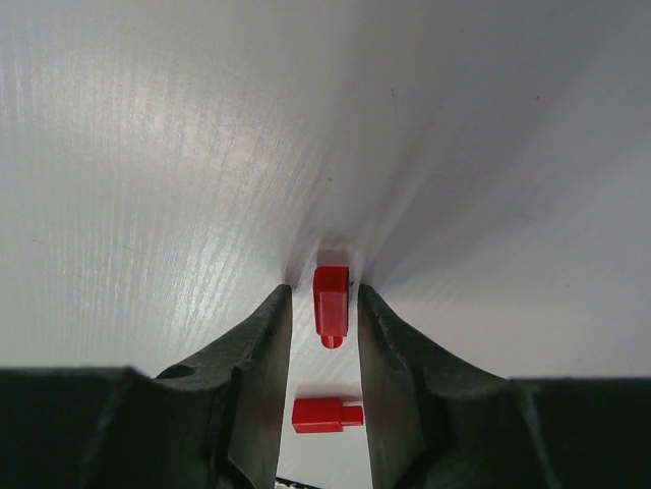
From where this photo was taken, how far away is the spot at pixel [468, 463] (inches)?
About 1.5 inches from the camera.
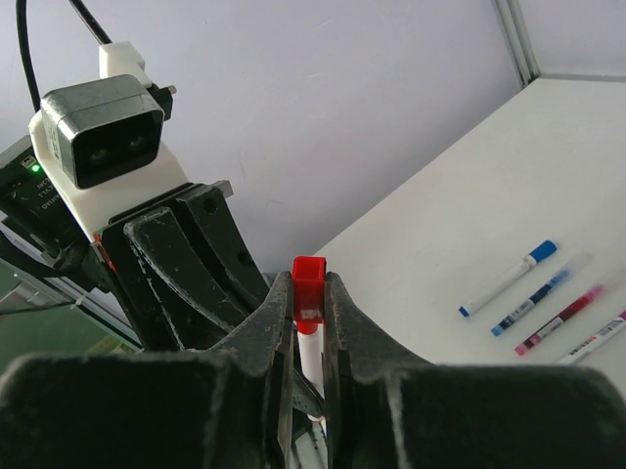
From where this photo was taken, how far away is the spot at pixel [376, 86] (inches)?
About 30.0 inches from the camera.
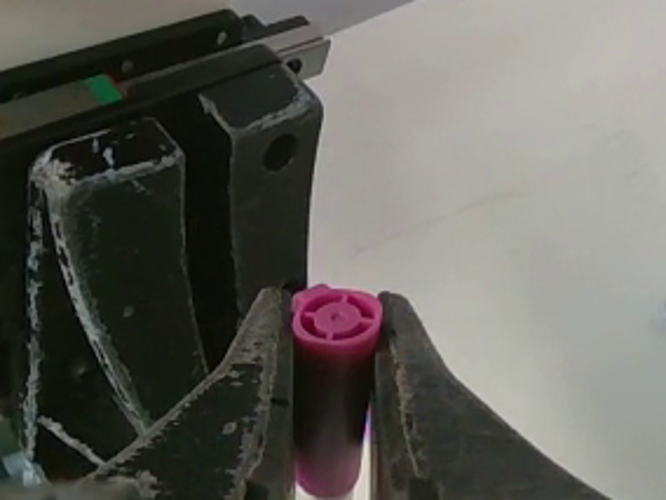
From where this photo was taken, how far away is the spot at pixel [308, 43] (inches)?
About 7.1 inches from the camera.
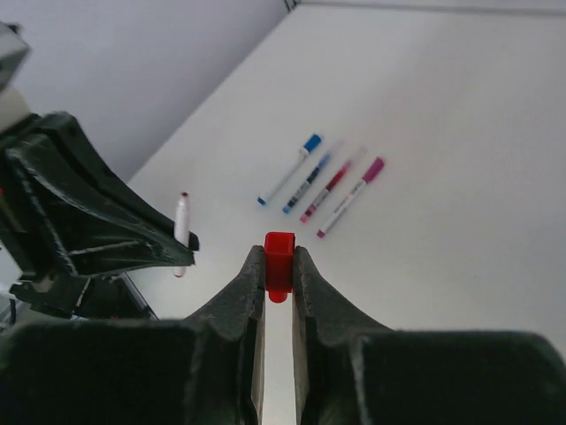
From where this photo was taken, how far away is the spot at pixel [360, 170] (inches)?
About 19.7 inches from the camera.
